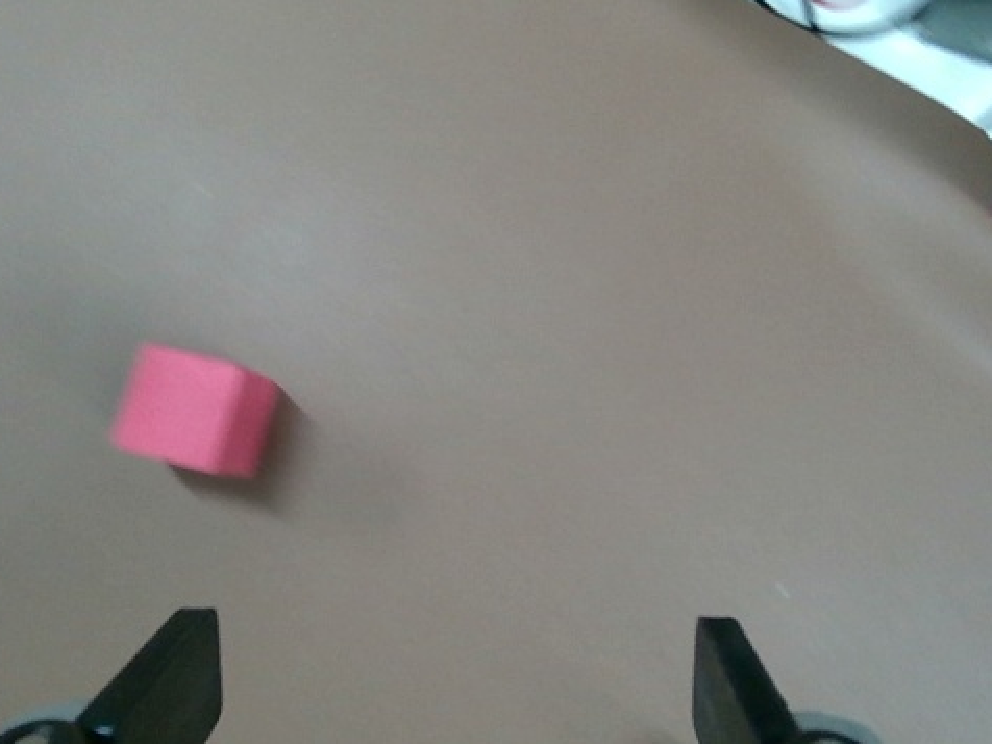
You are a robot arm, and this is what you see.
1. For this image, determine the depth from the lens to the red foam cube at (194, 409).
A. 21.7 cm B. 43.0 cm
B. 43.0 cm
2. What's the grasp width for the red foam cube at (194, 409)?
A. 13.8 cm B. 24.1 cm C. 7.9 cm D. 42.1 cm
C. 7.9 cm
